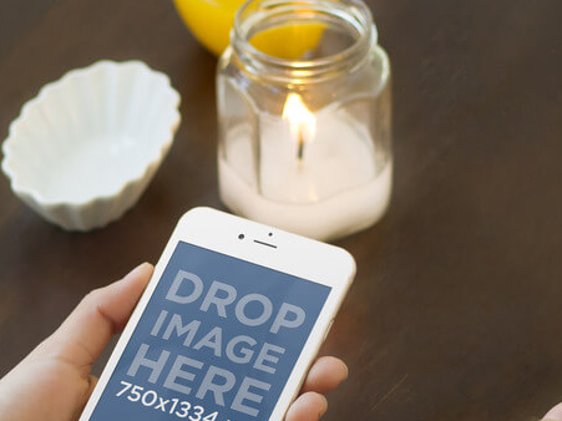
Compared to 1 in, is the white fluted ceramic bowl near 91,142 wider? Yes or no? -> Yes.
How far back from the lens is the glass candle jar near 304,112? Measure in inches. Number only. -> 26.9
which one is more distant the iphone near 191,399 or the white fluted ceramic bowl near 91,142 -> white fluted ceramic bowl
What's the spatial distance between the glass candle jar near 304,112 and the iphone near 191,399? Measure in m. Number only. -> 0.130
